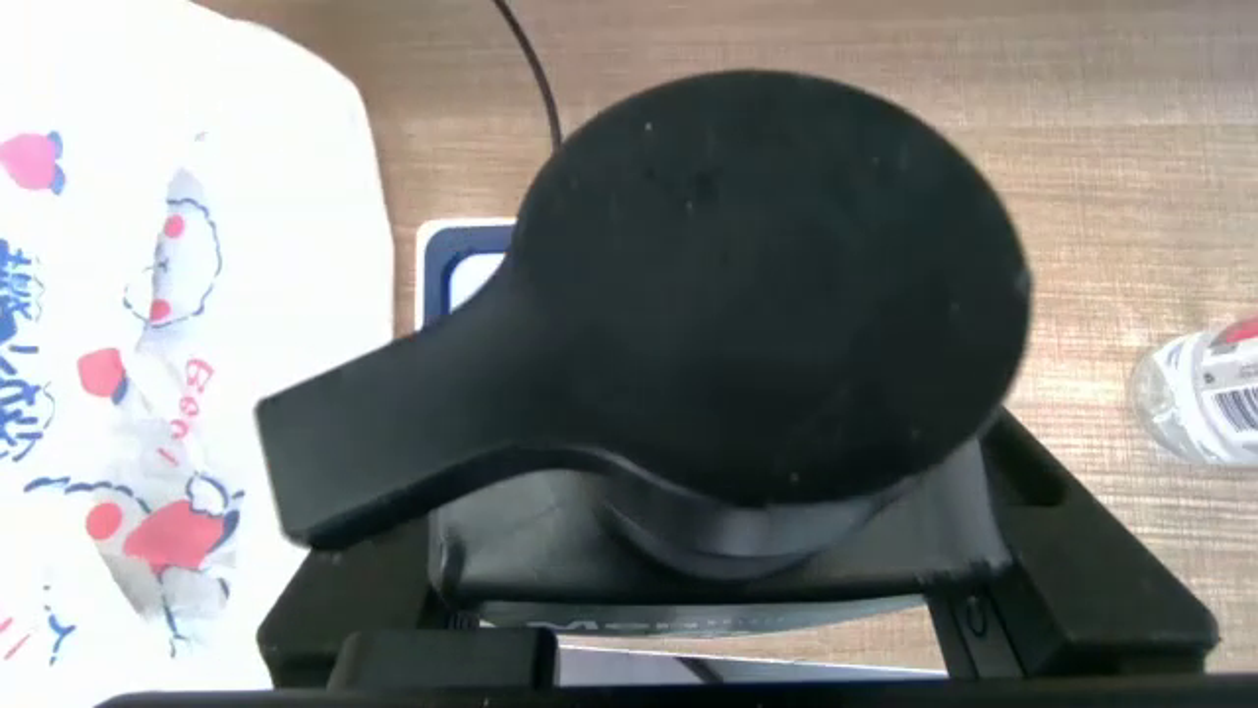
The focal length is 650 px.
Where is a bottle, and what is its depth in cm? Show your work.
Location: (1194, 380)
Edges: (1194, 333), (1194, 461)
Size in the image = 461 - 333 = 128 px
Real size ≈ 5.2 cm
Distance from the camera = focal length * real size / size in the image = 650 * 5.2 / 128 = 26.4 cm
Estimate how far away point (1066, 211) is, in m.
0.286
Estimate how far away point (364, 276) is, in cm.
30.3
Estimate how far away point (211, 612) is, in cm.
28.1
